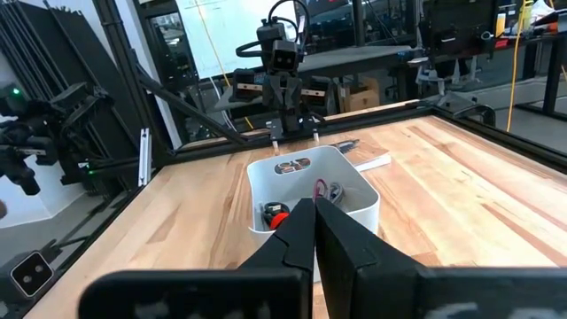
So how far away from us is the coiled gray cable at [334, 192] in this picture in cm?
About 42.6 cm from the camera.
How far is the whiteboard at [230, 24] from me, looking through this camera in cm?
Approximately 283.7 cm.
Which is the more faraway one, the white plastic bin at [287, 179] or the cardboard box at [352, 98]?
The farther one is the cardboard box.
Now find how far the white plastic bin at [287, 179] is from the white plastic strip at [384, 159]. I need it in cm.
Estimated: 20.0 cm.
